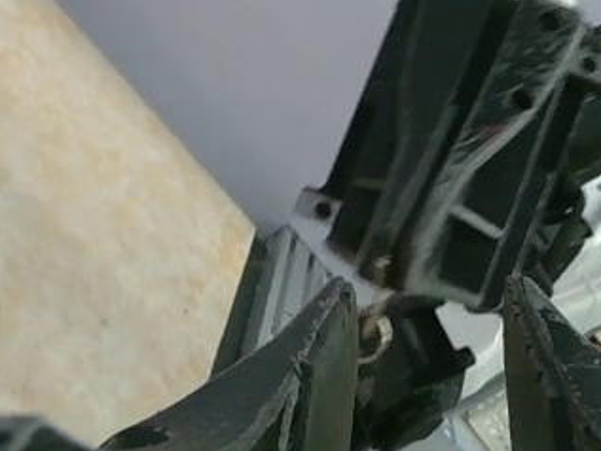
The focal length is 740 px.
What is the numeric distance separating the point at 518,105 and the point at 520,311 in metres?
0.110

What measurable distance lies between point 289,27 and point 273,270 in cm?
23.6

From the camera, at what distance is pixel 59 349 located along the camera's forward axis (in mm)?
438

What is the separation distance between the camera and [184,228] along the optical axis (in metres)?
0.641

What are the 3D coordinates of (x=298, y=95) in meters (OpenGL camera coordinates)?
(0.000, 0.130, -0.750)

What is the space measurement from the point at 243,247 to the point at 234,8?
22.8cm

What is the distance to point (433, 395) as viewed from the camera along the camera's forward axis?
46.8 cm

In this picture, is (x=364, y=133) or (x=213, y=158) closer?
(x=364, y=133)

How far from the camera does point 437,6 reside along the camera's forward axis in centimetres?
22.5

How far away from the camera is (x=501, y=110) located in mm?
205

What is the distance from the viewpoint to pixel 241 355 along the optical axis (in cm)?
59.6

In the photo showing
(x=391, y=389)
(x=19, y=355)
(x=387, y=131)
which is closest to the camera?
(x=387, y=131)

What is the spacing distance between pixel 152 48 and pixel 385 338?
15.98 inches

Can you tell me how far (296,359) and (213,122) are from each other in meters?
0.682

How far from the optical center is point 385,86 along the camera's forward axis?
24.1 cm

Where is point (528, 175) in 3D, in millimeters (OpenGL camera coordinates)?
(73, 16, -232)

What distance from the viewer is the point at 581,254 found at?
1.284ft

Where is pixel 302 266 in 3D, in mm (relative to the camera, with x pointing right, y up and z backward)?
(4, -43, -800)

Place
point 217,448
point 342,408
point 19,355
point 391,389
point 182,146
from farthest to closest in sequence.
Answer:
point 182,146 → point 391,389 → point 19,355 → point 342,408 → point 217,448

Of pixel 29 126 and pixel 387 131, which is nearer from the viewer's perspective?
pixel 387 131

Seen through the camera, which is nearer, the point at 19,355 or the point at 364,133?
the point at 364,133

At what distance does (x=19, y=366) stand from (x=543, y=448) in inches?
14.40

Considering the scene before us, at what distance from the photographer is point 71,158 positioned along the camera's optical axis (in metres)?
0.562
